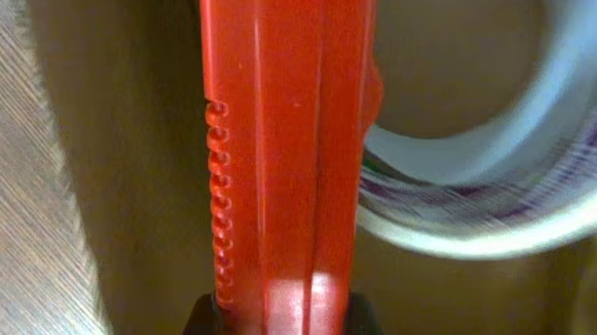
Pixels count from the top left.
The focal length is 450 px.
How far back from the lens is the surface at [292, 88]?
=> 3 in
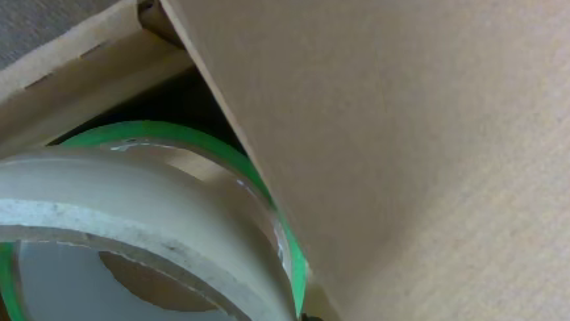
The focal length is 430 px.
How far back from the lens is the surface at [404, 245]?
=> 3 in
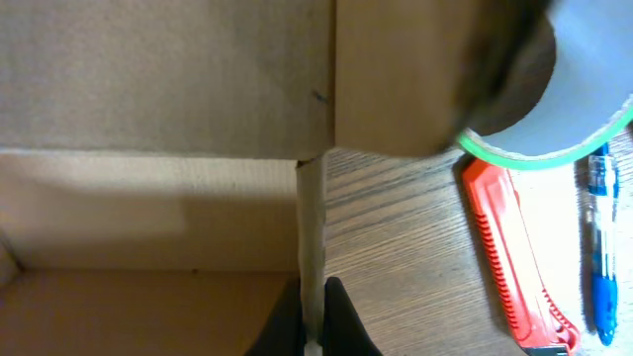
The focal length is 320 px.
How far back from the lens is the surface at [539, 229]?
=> 8 in
